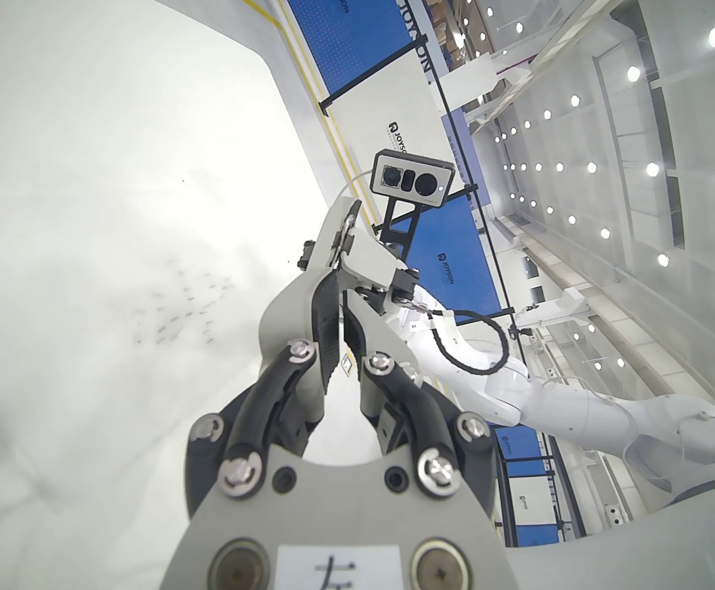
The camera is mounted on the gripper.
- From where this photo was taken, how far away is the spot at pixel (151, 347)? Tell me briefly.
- I'd estimate 8.7 inches.
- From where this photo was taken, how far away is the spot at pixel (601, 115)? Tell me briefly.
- I'd estimate 146.6 inches.
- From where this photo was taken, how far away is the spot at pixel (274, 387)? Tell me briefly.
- I'd estimate 3.1 inches.
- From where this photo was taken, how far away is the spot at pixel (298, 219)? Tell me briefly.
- I'd estimate 19.2 inches.
